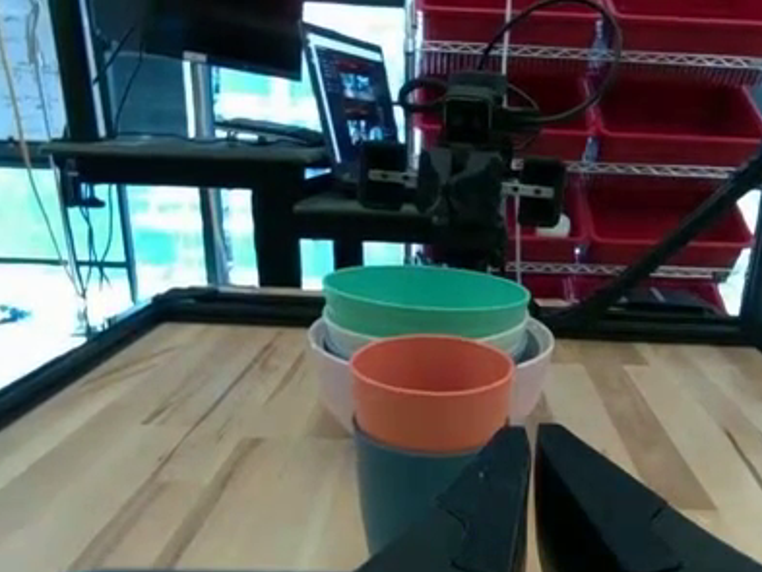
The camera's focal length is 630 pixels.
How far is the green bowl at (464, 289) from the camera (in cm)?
47.1
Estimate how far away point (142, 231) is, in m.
3.301
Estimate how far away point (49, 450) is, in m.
0.466
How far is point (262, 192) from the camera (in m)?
1.070
